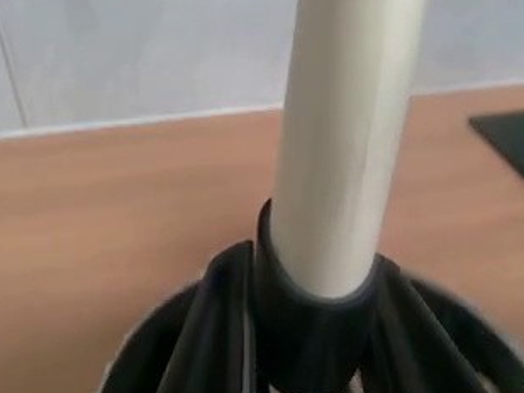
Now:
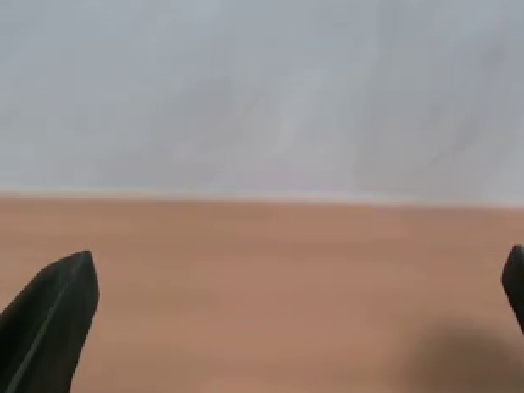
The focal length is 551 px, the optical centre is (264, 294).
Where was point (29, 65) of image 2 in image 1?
out of view
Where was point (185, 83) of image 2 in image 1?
out of view
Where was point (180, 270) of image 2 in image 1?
out of view
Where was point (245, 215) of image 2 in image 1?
out of view
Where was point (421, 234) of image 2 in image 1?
[89, 159]
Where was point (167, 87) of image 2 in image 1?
out of view
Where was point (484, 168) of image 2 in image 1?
[172, 56]
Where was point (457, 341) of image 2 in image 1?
[101, 314]
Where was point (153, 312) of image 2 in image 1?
out of view
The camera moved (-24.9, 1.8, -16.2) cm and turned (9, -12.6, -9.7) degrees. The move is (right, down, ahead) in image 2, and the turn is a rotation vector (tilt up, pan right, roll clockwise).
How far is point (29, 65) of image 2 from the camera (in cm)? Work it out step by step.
Same point in image 1: out of view, so can't triangulate
Estimated depth: about 68.6 cm
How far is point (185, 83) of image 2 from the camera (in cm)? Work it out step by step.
Same point in image 1: out of view, so can't triangulate
Estimated depth: about 70.7 cm
